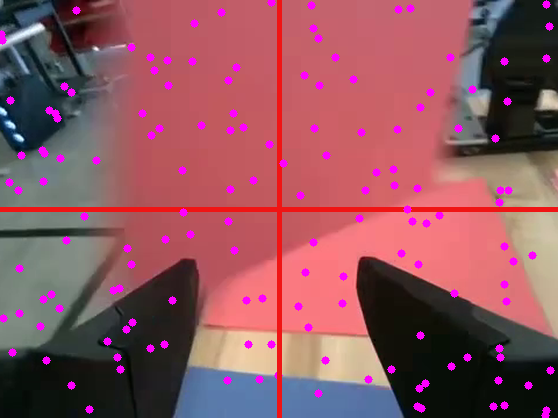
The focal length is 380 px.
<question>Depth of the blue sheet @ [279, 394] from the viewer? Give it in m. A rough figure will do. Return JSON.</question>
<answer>{"value_m": 0.32}</answer>
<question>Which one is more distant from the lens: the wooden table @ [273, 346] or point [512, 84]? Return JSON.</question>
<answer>{"value": "point [512, 84]"}</answer>
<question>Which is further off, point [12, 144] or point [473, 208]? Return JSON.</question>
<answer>{"value": "point [12, 144]"}</answer>
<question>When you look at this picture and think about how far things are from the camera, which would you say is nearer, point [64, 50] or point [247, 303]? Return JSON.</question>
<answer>{"value": "point [247, 303]"}</answer>
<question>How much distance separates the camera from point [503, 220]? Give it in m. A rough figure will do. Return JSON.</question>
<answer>{"value_m": 0.43}</answer>
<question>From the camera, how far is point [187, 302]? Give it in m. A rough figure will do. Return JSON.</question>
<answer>{"value_m": 0.09}</answer>
